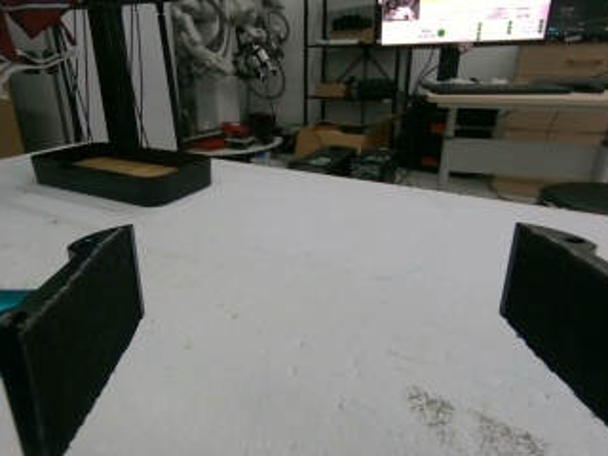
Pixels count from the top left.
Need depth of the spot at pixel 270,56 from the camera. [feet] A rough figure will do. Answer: 10 feet
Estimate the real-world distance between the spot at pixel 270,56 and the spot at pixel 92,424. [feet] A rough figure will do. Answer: 10 feet
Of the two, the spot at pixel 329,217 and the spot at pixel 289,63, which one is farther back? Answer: The spot at pixel 289,63
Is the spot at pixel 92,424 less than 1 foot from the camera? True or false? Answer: True
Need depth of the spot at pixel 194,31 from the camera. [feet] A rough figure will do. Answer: 8 feet
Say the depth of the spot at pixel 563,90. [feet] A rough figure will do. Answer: 4 feet
